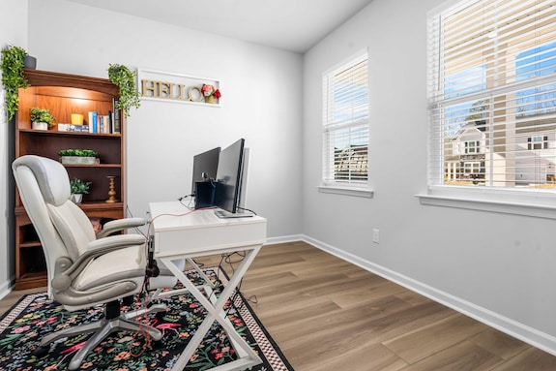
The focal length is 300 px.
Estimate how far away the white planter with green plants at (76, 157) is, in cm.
284.6
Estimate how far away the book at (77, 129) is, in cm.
287.4
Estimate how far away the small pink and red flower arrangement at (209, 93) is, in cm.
365.2
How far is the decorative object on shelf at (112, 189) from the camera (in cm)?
301.8
